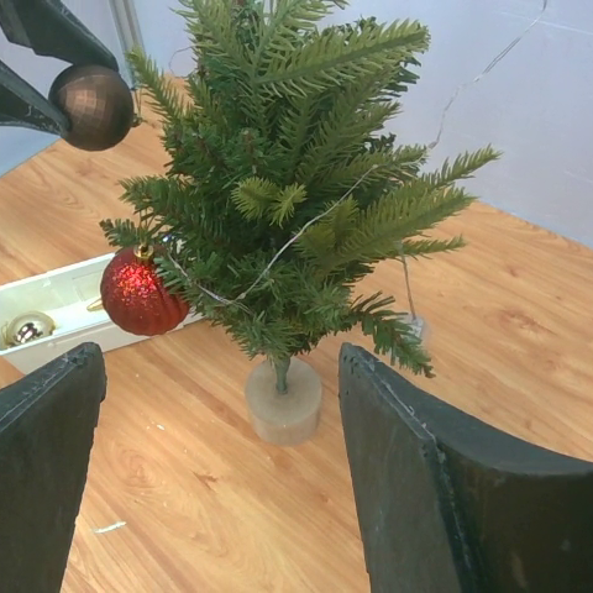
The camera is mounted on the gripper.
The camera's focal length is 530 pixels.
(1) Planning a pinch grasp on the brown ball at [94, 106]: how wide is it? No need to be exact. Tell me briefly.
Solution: About 4 centimetres across.
